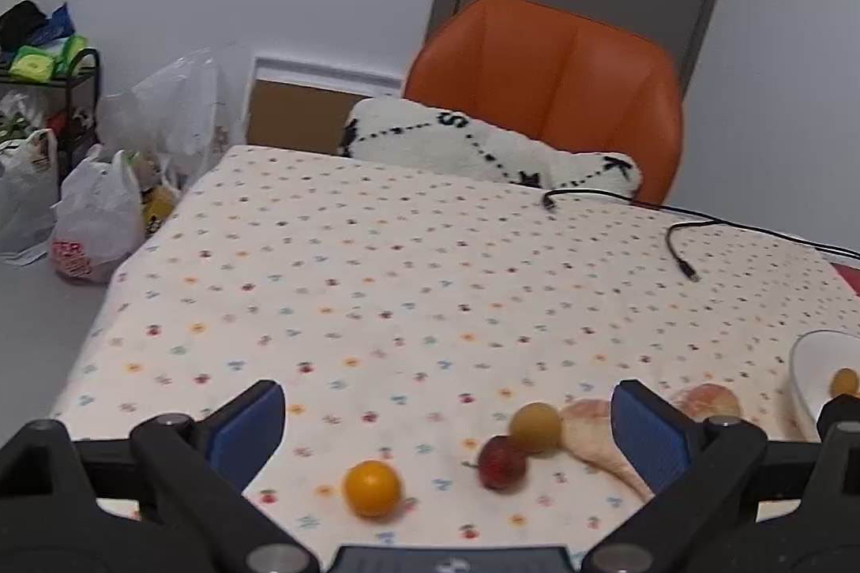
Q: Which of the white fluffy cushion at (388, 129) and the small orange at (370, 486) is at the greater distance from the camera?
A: the white fluffy cushion
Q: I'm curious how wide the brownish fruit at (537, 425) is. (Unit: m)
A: 0.027 meters
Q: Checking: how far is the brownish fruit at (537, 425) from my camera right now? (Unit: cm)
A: 28.8 centimeters
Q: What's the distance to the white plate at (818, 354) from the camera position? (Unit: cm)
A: 39.0 centimeters
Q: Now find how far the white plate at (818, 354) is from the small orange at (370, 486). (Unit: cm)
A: 35.7 centimeters
